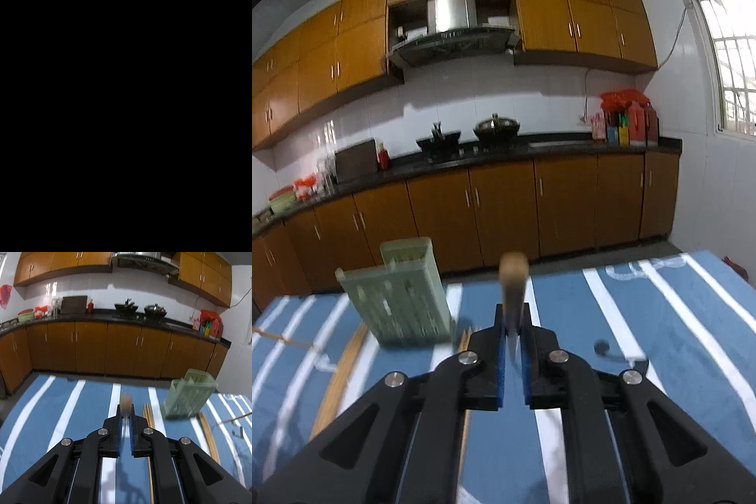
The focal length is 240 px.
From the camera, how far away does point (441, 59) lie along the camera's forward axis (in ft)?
4.341

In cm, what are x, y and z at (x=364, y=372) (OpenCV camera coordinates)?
(-20.7, 17.8, 27.6)

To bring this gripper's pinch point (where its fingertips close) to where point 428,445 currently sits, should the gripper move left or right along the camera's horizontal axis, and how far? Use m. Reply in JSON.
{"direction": "left", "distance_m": 0.023}

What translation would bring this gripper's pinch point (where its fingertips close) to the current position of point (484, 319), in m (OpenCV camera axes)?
(-0.036, 0.070, 0.236)

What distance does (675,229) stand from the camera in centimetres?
156.9

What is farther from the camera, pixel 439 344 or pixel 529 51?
pixel 529 51

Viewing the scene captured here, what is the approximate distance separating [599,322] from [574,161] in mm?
1212

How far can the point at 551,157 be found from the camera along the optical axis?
1298mm

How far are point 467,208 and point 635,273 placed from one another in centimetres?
111.7

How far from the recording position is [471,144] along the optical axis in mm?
1706

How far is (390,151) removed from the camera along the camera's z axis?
1.656 meters

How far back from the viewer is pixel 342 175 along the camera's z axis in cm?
160.8

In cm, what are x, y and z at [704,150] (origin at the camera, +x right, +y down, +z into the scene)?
(134.1, -69.0, 105.8)

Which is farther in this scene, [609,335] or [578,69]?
[578,69]

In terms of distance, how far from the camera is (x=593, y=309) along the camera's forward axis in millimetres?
358

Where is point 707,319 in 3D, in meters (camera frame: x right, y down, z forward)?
(0.336, 0.112, 0.276)

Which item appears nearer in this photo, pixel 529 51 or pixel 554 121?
pixel 529 51

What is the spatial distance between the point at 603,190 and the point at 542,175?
1.408 feet

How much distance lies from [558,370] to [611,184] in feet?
5.149

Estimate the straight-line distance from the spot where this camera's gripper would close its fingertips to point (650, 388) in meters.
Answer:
0.086

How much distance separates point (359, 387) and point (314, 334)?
19.4cm

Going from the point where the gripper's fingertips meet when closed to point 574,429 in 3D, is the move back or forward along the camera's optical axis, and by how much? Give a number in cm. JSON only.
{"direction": "back", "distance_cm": 8.5}

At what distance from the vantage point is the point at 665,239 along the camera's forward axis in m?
1.699

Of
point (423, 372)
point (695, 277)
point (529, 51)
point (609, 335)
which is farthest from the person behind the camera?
point (529, 51)

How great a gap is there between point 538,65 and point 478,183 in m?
1.176

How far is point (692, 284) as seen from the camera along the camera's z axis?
36.0 cm

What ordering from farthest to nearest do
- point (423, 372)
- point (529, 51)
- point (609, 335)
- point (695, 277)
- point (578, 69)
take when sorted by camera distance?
point (578, 69) → point (529, 51) → point (695, 277) → point (609, 335) → point (423, 372)
